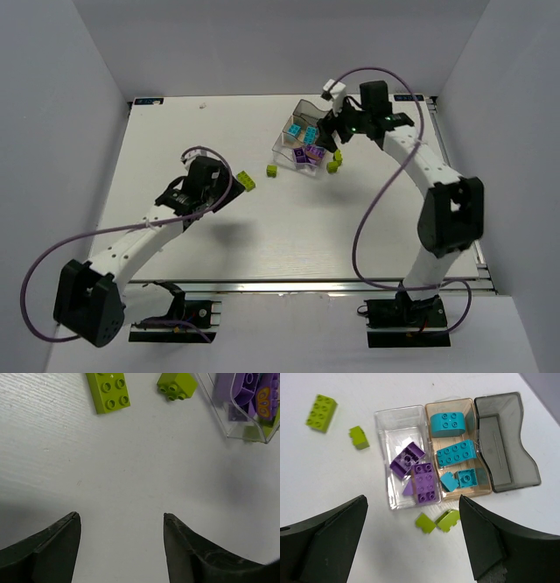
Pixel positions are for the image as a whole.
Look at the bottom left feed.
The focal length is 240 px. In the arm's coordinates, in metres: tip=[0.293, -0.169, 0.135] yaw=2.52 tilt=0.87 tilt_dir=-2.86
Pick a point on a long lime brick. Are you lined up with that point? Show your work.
Long lime brick: pixel (102, 376)
Spot straight below the gripper: (56, 484)
Offset right in the image ≈ 0.044 m
Offset up in the image ≈ 0.104 m
Image right, in the arm's axes = (cos(yaw), sin(yaw)) = (cos(2.52), sin(2.52)) = (-0.813, 0.582)
Image up, in the arm's axes = (-sin(yaw), cos(yaw)) = (-0.582, -0.813)
Move = offset right · image right + offset up · image up = 0.044 · (-0.813, 0.582) + 0.104 · (-0.582, -0.813) = (-0.096, -0.059) m
New position = tip + move = (0.293, -0.169) + (-0.096, -0.059) = (0.197, -0.228) m
Length of the move = √((-0.096)² + (-0.059)²) = 0.113 m
Lined up (within 0.02 m)? 0.113 ≥ 0.02, so no
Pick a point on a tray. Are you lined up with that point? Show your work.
Tray: pixel (210, 388)
Spot straight below the gripper: (56, 484)
Offset right in the image ≈ 0.220 m
Offset up in the image ≈ 0.111 m
Image right, in the arm's axes = (cos(yaw), sin(yaw)) = (cos(2.52), sin(2.52)) = (-0.813, 0.582)
Image up, in the arm's axes = (-sin(yaw), cos(yaw)) = (-0.582, -0.813)
Move = offset right · image right + offset up · image up = 0.220 · (-0.813, 0.582) + 0.111 · (-0.582, -0.813) = (-0.243, 0.038) m
New position = tip + move = (0.293, -0.169) + (-0.243, 0.038) = (0.050, -0.131) m
Length of the move = √((-0.243)² + 0.038²) = 0.246 m
Lined up (within 0.02 m)? 0.246 ≥ 0.02, so no
